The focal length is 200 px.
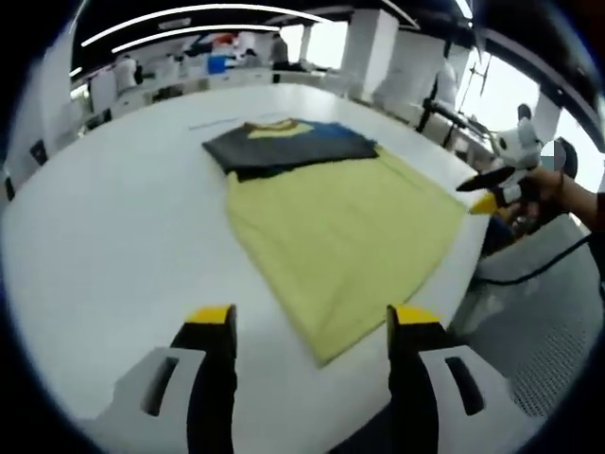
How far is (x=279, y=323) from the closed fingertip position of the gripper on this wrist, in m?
0.039

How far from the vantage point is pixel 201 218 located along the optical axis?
204 millimetres

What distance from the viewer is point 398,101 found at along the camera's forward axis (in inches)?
150.10

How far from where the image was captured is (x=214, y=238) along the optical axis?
18.9 centimetres

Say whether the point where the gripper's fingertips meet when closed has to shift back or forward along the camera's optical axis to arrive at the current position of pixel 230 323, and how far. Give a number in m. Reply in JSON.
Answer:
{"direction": "back", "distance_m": 0.036}

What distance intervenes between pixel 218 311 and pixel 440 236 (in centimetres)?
27.9

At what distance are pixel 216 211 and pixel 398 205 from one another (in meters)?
0.246

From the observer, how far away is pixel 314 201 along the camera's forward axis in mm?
250

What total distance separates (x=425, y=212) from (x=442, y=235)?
0.153 ft

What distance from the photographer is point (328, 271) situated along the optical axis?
0.603 ft

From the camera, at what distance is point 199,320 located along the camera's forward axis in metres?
0.085

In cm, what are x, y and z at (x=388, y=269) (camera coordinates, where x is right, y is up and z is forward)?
(8.2, -4.6, 19.6)

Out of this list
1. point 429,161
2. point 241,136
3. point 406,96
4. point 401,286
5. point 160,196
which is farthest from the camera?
point 406,96

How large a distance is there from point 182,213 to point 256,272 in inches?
4.84

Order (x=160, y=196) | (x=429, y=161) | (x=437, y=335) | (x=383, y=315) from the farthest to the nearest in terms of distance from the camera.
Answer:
1. (x=429, y=161)
2. (x=160, y=196)
3. (x=383, y=315)
4. (x=437, y=335)

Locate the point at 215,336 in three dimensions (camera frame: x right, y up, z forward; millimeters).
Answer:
(-43, -51, 74)

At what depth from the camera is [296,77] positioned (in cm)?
263.0

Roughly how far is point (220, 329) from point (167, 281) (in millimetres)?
112

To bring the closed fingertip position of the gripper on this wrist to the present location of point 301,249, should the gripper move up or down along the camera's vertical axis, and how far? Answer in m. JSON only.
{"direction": "up", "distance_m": 0.027}

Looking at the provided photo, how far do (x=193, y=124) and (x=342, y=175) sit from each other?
0.411 m

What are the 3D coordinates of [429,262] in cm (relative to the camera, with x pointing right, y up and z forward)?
(14.3, -4.5, 20.9)

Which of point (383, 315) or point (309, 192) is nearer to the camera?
point (383, 315)

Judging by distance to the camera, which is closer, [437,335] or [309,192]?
[437,335]

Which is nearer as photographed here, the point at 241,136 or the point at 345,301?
the point at 345,301

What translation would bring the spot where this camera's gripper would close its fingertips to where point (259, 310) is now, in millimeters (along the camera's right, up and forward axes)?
(-38, -18, 24)

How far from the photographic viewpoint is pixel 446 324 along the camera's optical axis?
0.507ft

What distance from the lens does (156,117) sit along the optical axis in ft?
1.529
